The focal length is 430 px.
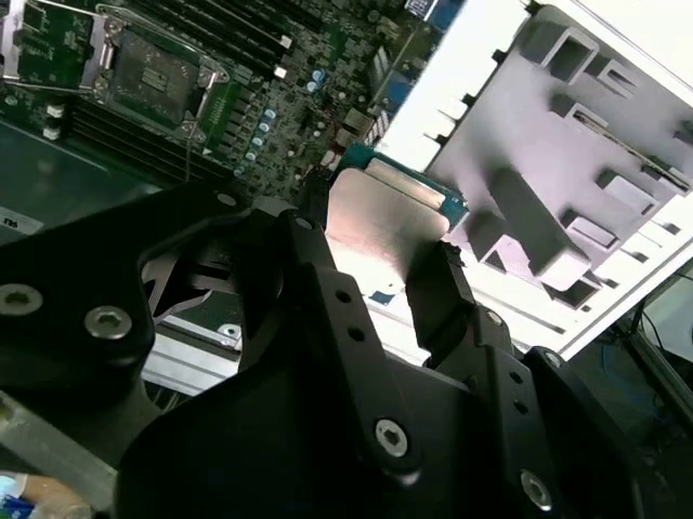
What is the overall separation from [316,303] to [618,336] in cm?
134.3

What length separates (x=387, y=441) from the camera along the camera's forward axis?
0.202ft

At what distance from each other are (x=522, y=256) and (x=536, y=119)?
143 millimetres

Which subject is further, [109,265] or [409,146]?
[409,146]

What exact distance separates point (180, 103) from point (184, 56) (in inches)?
1.43

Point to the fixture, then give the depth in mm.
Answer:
(563,162), 386 mm

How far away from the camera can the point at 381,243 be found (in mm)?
153

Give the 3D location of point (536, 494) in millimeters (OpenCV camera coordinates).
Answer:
(29, 36, 65)

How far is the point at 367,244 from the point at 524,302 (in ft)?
1.280

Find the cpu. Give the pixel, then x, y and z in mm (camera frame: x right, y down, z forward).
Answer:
[384, 215], at (14, -14, 147)

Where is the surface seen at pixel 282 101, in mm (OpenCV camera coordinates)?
(-50, -126, 345)

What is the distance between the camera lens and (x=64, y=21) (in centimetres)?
31.5

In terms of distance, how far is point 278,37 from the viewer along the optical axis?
1.039ft

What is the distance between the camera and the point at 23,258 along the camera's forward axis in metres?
0.066

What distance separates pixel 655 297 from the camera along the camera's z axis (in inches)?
53.41

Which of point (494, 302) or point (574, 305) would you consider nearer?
point (574, 305)

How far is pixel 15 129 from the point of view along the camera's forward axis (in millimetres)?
353

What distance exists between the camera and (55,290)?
64 millimetres

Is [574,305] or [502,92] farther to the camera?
[574,305]
